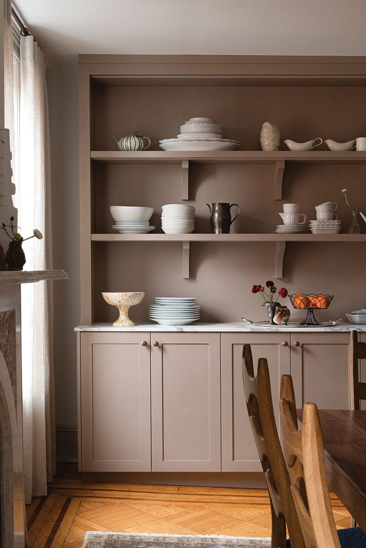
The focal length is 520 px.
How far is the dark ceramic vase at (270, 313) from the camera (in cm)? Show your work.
Edge pixels: (272, 301), (272, 324)
True span ~ 14.5 cm
Apparent span = 324 - 301 = 23 px
Depth = focal length * true span / apparent span = 520 * 14.5 / 23 = 327.8 cm
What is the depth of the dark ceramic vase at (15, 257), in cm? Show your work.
Edge pixels: (16, 241), (16, 271)
True span ~ 11.4 cm
Apparent span = 271 - 241 = 30 px
Depth = focal length * true span / apparent span = 520 * 11.4 / 30 = 197.6 cm
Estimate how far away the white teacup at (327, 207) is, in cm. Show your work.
Edge pixels: (315, 208), (337, 205)
True span ~ 14.4 cm
Apparent span = sqrt((337 - 315)**2 + (208 - 205)**2) = 22 px
Depth = focal length * true span / apparent span = 520 * 14.4 / 22 = 340.4 cm
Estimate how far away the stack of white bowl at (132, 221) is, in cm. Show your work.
Edge pixels: (110, 212), (153, 212)
True span ~ 27.7 cm
Apparent span = 153 - 110 = 43 px
Depth = focal length * true span / apparent span = 520 * 27.7 / 43 = 335.0 cm
